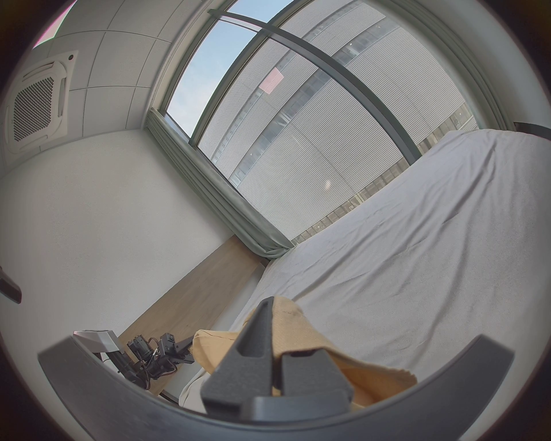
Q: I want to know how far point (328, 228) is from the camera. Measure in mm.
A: Its depth is about 1140 mm.
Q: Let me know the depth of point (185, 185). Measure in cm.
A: Its depth is about 151.6 cm.
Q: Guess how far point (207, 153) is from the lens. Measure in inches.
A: Roughly 59.4 in from the viewpoint.
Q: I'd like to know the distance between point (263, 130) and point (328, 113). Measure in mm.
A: I'd say 569 mm.
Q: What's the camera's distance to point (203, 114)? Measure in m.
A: Around 1.274 m.
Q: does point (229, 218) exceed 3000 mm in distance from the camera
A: No.
